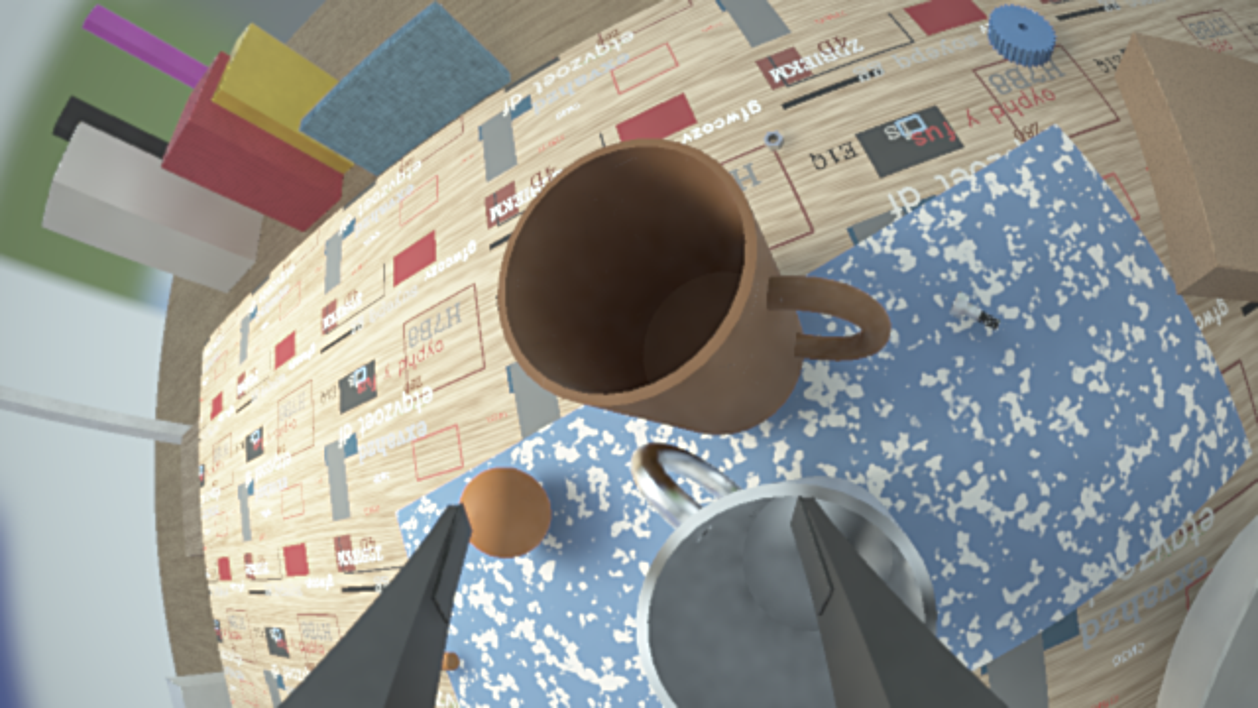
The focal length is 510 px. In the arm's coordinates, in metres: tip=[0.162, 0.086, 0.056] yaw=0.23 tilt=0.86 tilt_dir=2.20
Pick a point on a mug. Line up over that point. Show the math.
Mug: at (753, 589)
Where the gripper would land, going straight down: (686, 508)
Gap right in the picture ≈ 0.000 m
Gap up in the picture ≈ -0.043 m
Picture right, in the arm's axes = (cos(yaw), sin(yaw)) = (cos(0.23), sin(0.23)) = (0.974, 0.228)
Picture up, in the arm's axes = (-sin(yaw), cos(yaw)) = (-0.228, 0.974)
Move = gap right × picture right + gap up × picture up = 0.000 × (0.974, 0.228) + (-0.043) × (-0.228, 0.974) = (0.010, -0.042) m
Goal = tip + move = (0.162, 0.086) + (0.010, -0.042) = (0.172, 0.044) m
Distance to move = √(0.010² + (-0.042)²) = 0.043 m
Lined up to begin with (within 0.02 m)? 0.043 ≥ 0.02, so no
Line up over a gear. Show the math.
Gear: at (1021, 36)
Where the gripper would land, going straight down: (686, 508)
Gap right in the picture ≈ 0.191 m
Gap up in the picture ≈ 0.220 m
Picture right, in the arm's axes = (cos(yaw), sin(yaw)) = (cos(0.23), sin(0.23)) = (0.974, 0.228)
Picture up, in the arm's axes = (-sin(yaw), cos(yaw)) = (-0.228, 0.974)
Move = gap right × picture right + gap up × picture up = 0.191 × (0.974, 0.228) + 0.220 × (-0.228, 0.974) = (0.136, 0.258) m
Goal = tip + move = (0.162, 0.086) + (0.136, 0.258) = (0.298, 0.344) m
Distance to move = √(0.136² + 0.258²) = 0.292 m
Lined up to begin with (within 0.02 m)? 0.292 ≥ 0.02, so no
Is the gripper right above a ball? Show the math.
Ball: at (506, 512)
Where the gripper would land, going straight down: (686, 508)
Gap right in the picture ≈ -0.105 m
Gap up in the picture ≈ -0.006 m
Picture right, in the arm's axes = (cos(yaw), sin(yaw)) = (cos(0.23), sin(0.23)) = (0.974, 0.228)
Picture up, in the arm's axes = (-sin(yaw), cos(yaw)) = (-0.228, 0.974)
Move = gap right × picture right + gap up × picture up = -0.105 × (0.974, 0.228) + (-0.006) × (-0.228, 0.974) = (-0.101, -0.030) m
Goal = tip + move = (0.162, 0.086) + (-0.101, -0.030) = (0.061, 0.056) m
Distance to move = √((-0.101)² + (-0.030)²) = 0.105 m
Lined up (within 0.02 m)? 0.105 ≥ 0.02, so no
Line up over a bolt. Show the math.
Bolt: at (972, 311)
Where the gripper would land, going straight down: (686, 508)
Gap right in the picture ≈ 0.107 m
Gap up in the picture ≈ 0.068 m
Picture right, in the arm's axes = (cos(yaw), sin(yaw)) = (cos(0.23), sin(0.23)) = (0.974, 0.228)
Picture up, in the arm's axes = (-sin(yaw), cos(yaw)) = (-0.228, 0.974)
Move = gap right × picture right + gap up × picture up = 0.107 × (0.974, 0.228) + 0.068 × (-0.228, 0.974) = (0.089, 0.091) m
Goal = tip + move = (0.162, 0.086) + (0.089, 0.091) = (0.251, 0.177) m
Distance to move = √(0.089² + 0.091²) = 0.127 m
Lined up to begin with (within 0.02 m)? 0.127 ≥ 0.02, so no
